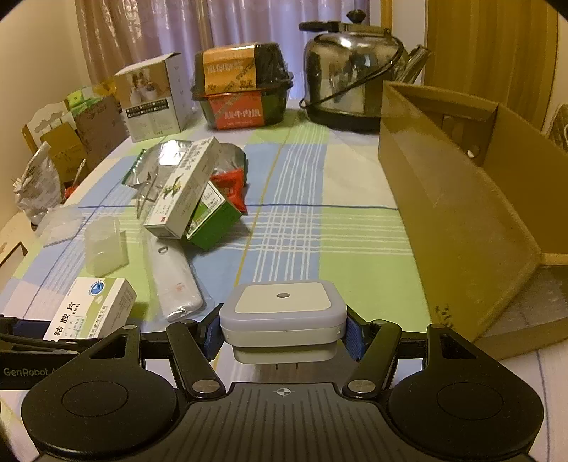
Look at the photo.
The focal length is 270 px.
the green box at (213, 217) real width:
5.6 cm
the cardboard box at (152, 89) observed depth:
43.9 cm
